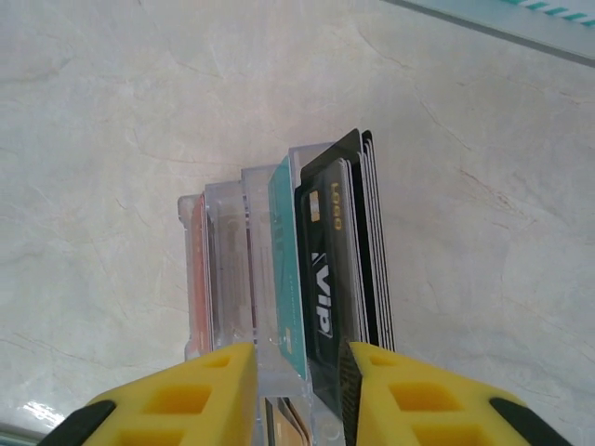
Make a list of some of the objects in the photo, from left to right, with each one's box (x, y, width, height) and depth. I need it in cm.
1. clear plastic card holder: [204, 181, 51, 168]; 18.5 cm
2. clear plastic card holder: [242, 165, 66, 232]; 16.9 cm
3. clear plastic card holder: [288, 142, 45, 48]; 14.1 cm
4. black VIP card: [299, 160, 61, 207]; 12.1 cm

